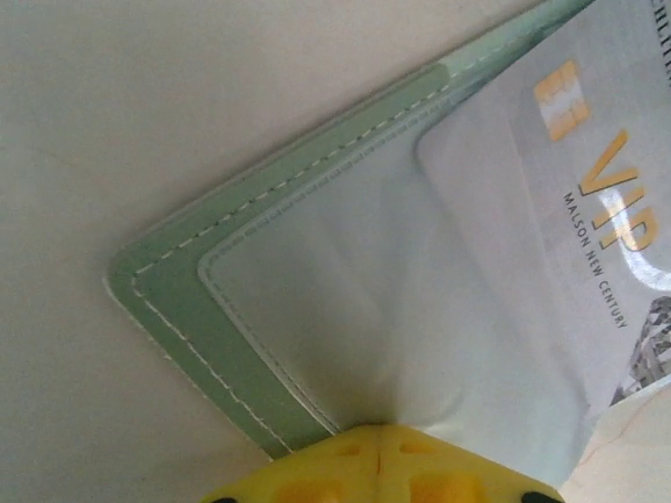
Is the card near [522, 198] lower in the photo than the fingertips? no
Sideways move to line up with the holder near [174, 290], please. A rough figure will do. left 3cm
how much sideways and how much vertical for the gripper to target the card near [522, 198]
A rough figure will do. right 3cm, up 5cm
